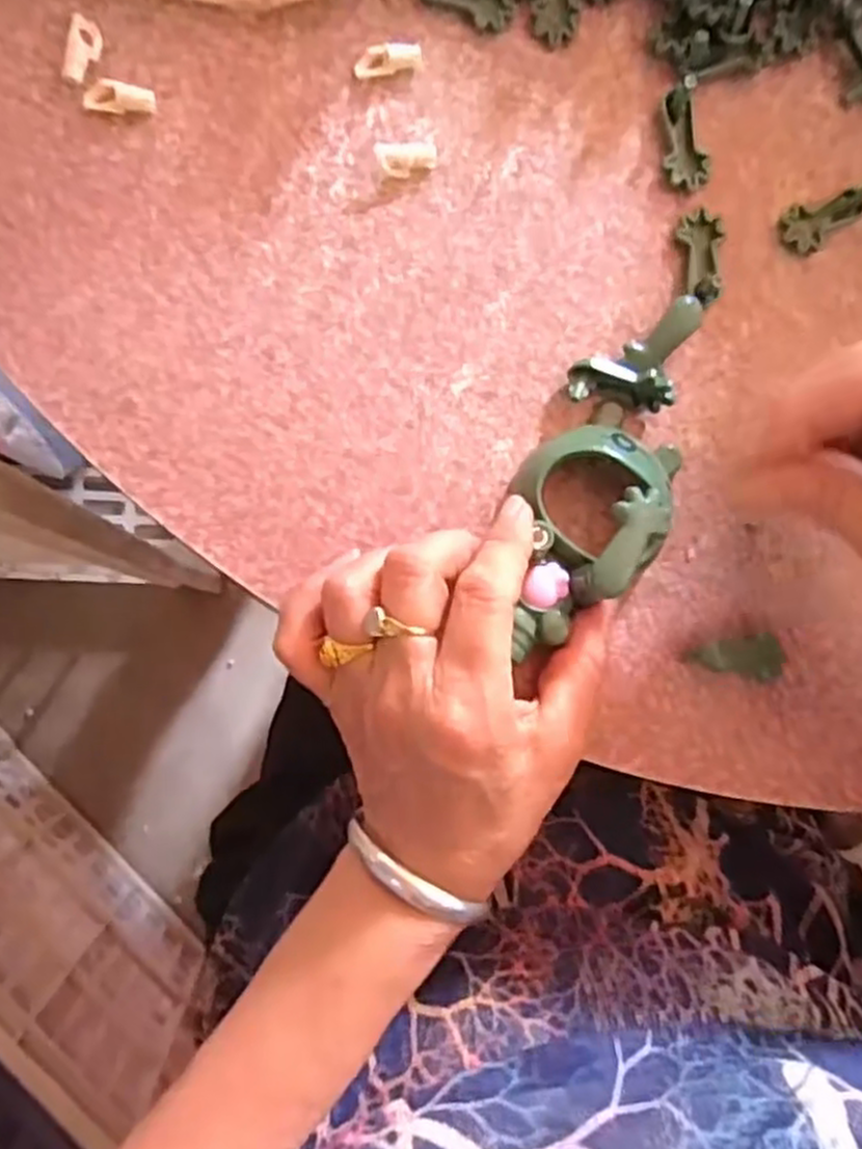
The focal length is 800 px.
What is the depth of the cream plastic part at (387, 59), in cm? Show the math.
Edge pixels: (354, 66), (422, 55)
Physical size ≈ 2.6 cm
Size in the image = √((422 − 354)² + (66 − 55)²) = 69 px
Depth = focal length × physical size ÷ size in the image = 800 × 2.6 ÷ 69 = 30.1 cm
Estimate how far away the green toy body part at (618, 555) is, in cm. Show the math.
Edge pixels: (561, 433), (561, 644)
Physical size ≈ 7.4 cm
Size in the image = 644 − 433 = 211 px
Depth = focal length × physical size ÷ size in the image = 800 × 7.4 ÷ 211 = 28.1 cm
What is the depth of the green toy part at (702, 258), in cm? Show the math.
Edge pixels: (706, 210), (700, 303)
Physical size ≈ 3.7 cm
Size in the image = √((706 − 700)² + (303 − 210)²) = 93 px
Depth = focal length × physical size ÷ size in the image = 800 × 3.7 ÷ 93 = 31.8 cm
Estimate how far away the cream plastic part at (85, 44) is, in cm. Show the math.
Edge pixels: (89, 20), (77, 84)
Physical size ≈ 2.3 cm
Size in the image = √((89 − 77)² + (84 − 20)²) = 65 px
Depth = focal length × physical size ÷ size in the image = 800 × 2.3 ÷ 65 = 28.3 cm
